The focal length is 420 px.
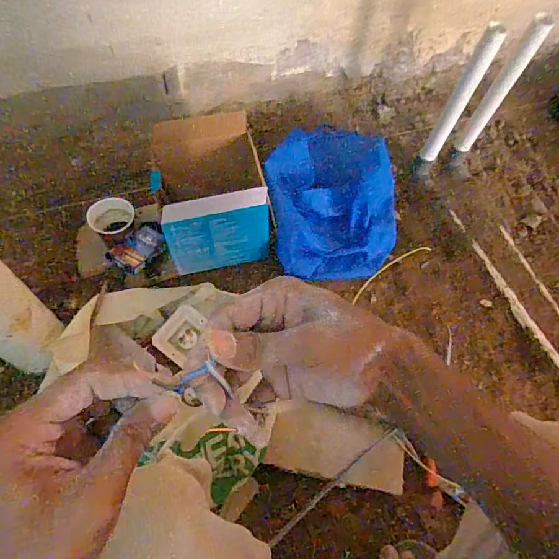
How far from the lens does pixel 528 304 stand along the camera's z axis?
0.813 meters

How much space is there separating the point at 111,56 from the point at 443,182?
710mm

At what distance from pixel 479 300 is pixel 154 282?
0.619 meters

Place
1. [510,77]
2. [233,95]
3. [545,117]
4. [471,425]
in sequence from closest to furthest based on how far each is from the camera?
[471,425] < [510,77] < [233,95] < [545,117]

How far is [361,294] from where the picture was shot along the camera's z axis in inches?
31.71

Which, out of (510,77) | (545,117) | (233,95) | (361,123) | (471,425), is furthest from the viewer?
(545,117)

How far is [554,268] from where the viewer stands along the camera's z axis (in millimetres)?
878

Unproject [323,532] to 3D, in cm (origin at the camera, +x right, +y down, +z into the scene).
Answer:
(6.5, 37.7, 63.3)

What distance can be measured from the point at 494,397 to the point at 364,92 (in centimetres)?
69.5

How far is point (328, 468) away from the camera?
0.654 metres

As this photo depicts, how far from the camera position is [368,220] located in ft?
2.629

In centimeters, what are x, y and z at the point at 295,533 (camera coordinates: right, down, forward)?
(2.5, 38.1, 63.6)

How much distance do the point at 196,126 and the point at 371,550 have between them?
822mm

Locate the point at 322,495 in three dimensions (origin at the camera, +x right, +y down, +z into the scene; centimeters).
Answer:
(6.6, 32.9, 64.7)

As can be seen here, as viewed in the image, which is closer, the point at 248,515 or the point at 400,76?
the point at 248,515

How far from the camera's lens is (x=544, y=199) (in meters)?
0.997

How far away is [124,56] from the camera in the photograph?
0.780 m

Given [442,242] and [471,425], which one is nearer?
[471,425]

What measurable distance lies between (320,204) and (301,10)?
36.0 cm

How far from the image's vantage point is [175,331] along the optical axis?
0.699m

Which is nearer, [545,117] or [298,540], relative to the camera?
[298,540]

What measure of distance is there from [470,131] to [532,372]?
476 mm

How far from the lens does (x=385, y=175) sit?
809 mm
